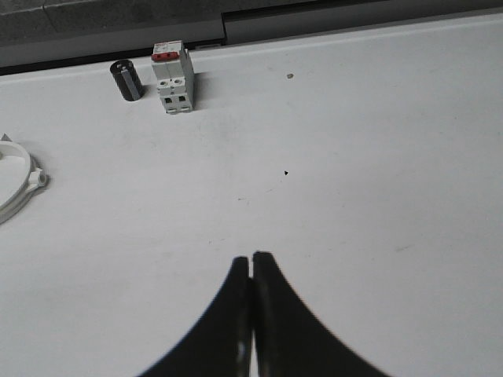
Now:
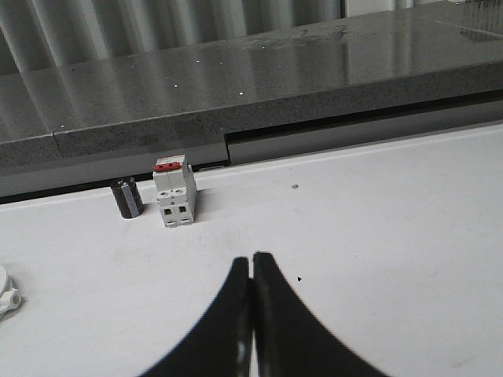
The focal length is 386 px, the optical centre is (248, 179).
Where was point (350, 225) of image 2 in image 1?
[336, 122]
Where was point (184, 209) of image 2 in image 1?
[183, 98]
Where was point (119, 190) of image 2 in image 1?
[118, 75]
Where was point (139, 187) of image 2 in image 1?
[136, 65]
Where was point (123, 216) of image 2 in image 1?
[125, 98]
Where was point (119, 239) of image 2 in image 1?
[124, 122]
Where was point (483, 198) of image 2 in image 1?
[461, 100]
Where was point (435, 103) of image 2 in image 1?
out of view
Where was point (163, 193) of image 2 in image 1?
[162, 83]
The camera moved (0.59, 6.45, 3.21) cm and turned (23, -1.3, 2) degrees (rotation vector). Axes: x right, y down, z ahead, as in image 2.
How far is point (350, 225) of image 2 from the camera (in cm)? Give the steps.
Match in image 1: (336, 122)
Lens distortion: small
Without the rotation = (336, 122) rotated by (-23, 1.3, -2) degrees = (348, 276)
Parallax in y = 276 - 225 = 51 px
Pixels from centre = 276 - 179 = 97 px
Depth = (focal length * move down - pixels from centre * move ahead) / parallax = (386 * 6.45 - 97 * 3.21) / 51 = (2489.7 - 311.37) / 51 = 2178.33 / 51 = 42.7 cm
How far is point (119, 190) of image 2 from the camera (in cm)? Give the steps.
Match in image 1: (118, 75)
Lens distortion: small
Without the rotation = (118, 75) rotated by (-23, 1.3, -2) degrees = (130, 237)
Parallax in y = 237 - 190 = 47 px
Pixels from centre = 237 - 179 = 58 px
Depth = (focal length * move down - pixels from centre * move ahead) / parallax = (386 * 6.45 - 58 * 3.21) / 47 = (2489.7 - 186.18) / 47 = 2303.52 / 47 = 49.0 cm
